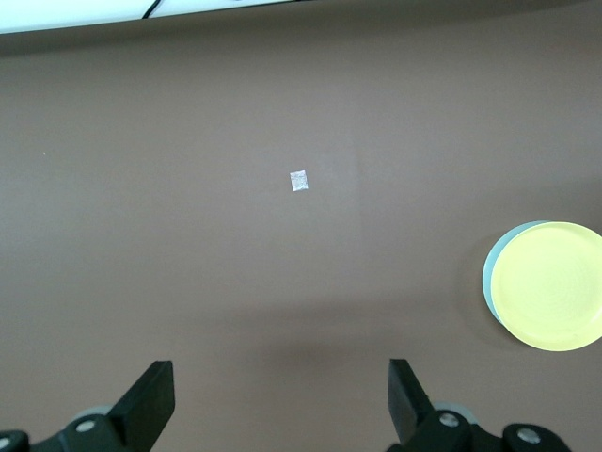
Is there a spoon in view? No, there is no spoon in view.
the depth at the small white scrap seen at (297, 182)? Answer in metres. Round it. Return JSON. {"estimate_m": 0.56}
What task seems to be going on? Possibly handling or stacking plates
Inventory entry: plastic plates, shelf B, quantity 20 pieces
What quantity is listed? The listed quantity is 20 pieces.
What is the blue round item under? A yellow plate-like disc
